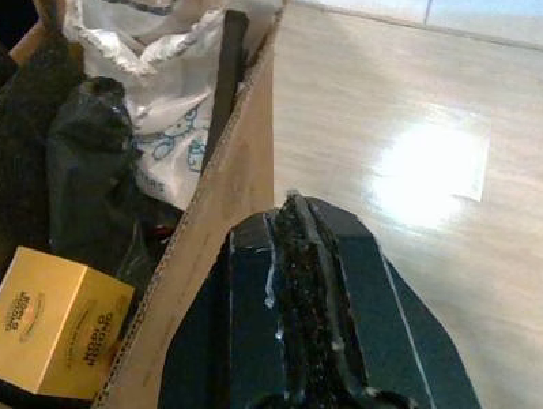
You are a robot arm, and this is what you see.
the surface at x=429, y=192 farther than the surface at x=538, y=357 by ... 13.5 cm.
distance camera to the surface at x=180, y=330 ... 7.6 cm.
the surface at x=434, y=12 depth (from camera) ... 110.2 cm.
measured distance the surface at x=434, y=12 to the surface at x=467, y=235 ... 50.6 cm.
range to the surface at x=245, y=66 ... 51.3 cm.
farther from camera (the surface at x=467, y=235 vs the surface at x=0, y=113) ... The surface at x=467, y=235.
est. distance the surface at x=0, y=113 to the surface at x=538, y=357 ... 67.7 cm.
